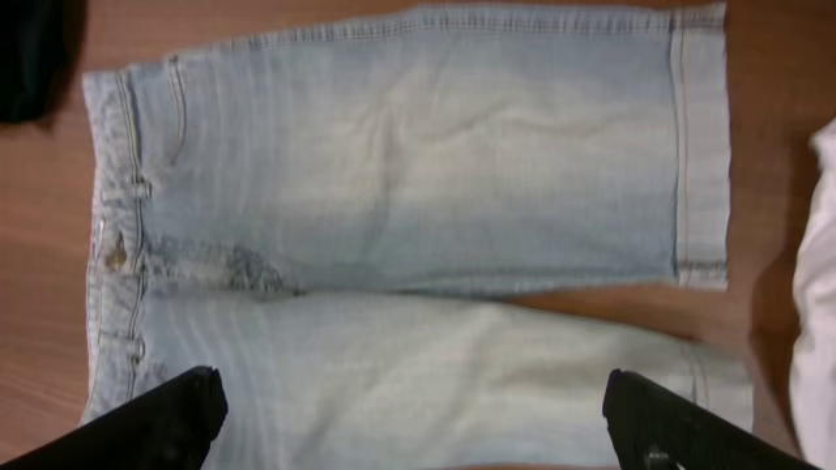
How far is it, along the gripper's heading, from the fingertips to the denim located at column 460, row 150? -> 26.2cm.
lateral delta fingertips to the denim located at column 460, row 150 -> Right 3.5cm.
